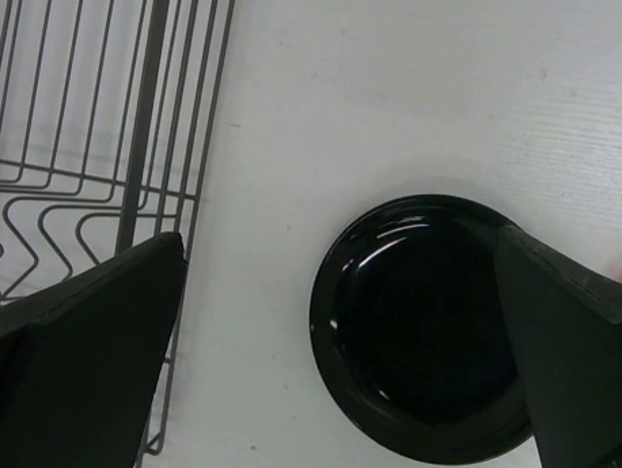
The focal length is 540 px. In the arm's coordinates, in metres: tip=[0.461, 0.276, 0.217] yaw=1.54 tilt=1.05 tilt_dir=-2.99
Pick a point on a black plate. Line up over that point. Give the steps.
Black plate: at (406, 324)
Going straight down, the gripper lands at: (444, 246)
Offset right in the picture ≈ -0.025 m
Offset up in the picture ≈ -0.045 m
Picture right, in the arm's axes = (cos(yaw), sin(yaw)) = (cos(1.54), sin(1.54)) = (0.031, 1.000)
Picture up, in the arm's axes = (-sin(yaw), cos(yaw)) = (-1.000, 0.031)
Move = offset right * picture right + offset up * picture up = -0.025 * (0.031, 1.000) + (-0.045) * (-1.000, 0.031) = (0.044, -0.026) m
Goal = tip + move = (0.461, 0.276) + (0.044, -0.026) = (0.505, 0.250) m
Distance to move = sqrt(0.044^2 + (-0.026)^2) = 0.051 m
Lined up already (within 0.02 m)? 0.051 >= 0.02, so no
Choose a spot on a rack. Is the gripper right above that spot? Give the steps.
Rack: at (78, 7)
Going straight down, the gripper lands at: (444, 246)
Offset right in the picture ≈ -0.281 m
Offset up in the picture ≈ 0.191 m
Picture right, in the arm's axes = (cos(yaw), sin(yaw)) = (cos(1.54), sin(1.54)) = (0.031, 1.000)
Picture up, in the arm's axes = (-sin(yaw), cos(yaw)) = (-1.000, 0.031)
Move = offset right * picture right + offset up * picture up = -0.281 * (0.031, 1.000) + 0.191 * (-1.000, 0.031) = (-0.200, -0.275) m
Goal = tip + move = (0.461, 0.276) + (-0.200, -0.275) = (0.261, 0.001) m
Distance to move = sqrt((-0.200)^2 + (-0.275)^2) = 0.340 m
Lined up (within 0.02 m)? 0.340 >= 0.02, so no
